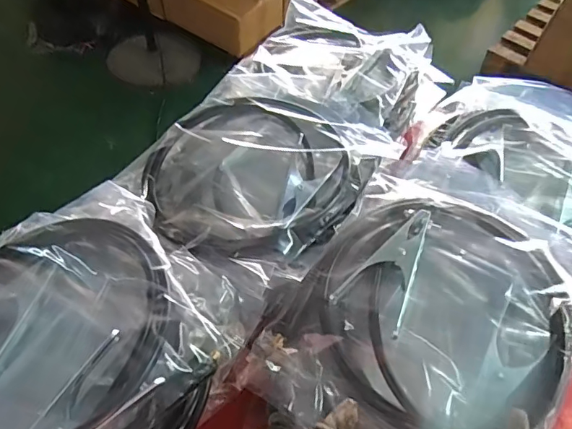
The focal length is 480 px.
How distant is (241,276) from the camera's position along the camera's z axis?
0.458 meters

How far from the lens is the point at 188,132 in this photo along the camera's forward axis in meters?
0.575

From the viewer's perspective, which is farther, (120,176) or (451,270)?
(120,176)

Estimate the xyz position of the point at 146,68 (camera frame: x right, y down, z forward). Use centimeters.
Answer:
(-53.3, -55.5, 181.6)

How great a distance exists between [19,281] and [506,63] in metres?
1.962

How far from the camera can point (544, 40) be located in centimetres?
179.5

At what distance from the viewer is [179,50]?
5.990ft

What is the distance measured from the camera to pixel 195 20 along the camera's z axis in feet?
5.859

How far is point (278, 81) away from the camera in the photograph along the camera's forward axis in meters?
0.611

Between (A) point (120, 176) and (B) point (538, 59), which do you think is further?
(B) point (538, 59)

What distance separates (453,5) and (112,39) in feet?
5.725

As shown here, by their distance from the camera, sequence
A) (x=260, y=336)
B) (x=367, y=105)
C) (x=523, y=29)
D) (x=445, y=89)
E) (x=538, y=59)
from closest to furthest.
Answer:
1. (x=260, y=336)
2. (x=367, y=105)
3. (x=445, y=89)
4. (x=538, y=59)
5. (x=523, y=29)

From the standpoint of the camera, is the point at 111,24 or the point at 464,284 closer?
the point at 464,284

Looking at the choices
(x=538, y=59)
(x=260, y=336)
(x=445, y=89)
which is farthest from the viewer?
(x=538, y=59)

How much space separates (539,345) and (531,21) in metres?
2.157

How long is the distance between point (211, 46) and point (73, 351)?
1.628 metres

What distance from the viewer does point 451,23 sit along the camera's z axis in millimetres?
2546

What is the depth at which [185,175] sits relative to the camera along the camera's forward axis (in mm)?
541

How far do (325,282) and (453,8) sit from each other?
2503 mm

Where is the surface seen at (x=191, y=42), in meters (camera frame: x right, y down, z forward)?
(-0.361, -0.660, 1.824)

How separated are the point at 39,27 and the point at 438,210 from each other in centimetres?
186.0

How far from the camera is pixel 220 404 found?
0.460 metres

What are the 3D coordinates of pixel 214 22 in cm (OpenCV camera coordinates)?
(-26.8, -72.3, 179.4)
